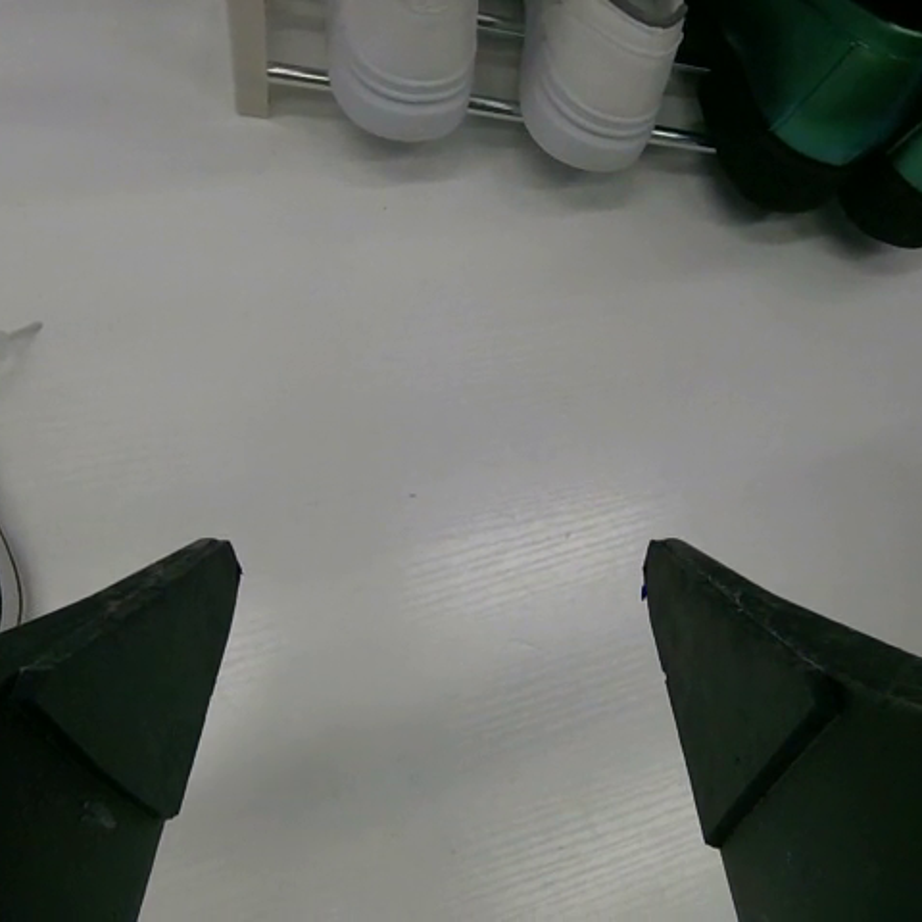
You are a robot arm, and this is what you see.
Question: Of the gripper's left or right sides in the wrist camera view, which one lacks the white sneaker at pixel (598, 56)?
Answer: left

Question: If the gripper's lateral error is its position minus the white sneaker's, with leftward positive in the camera view, is that error negative or positive?
Answer: positive

